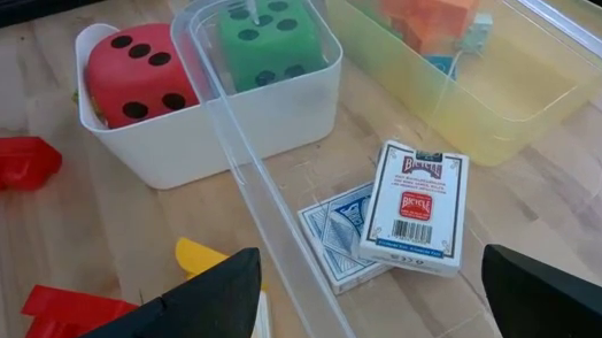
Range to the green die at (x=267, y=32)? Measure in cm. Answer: 29.9cm
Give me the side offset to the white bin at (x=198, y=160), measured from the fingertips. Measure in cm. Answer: 13.1cm to the left
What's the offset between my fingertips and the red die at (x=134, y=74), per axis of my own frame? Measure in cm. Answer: 16.7cm to the left, then 5.0cm up, then 19.5cm forward
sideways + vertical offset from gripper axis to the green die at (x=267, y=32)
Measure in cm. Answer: 7.4cm to the left, then 8.0cm up
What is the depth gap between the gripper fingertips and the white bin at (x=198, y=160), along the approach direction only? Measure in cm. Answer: 20.0cm
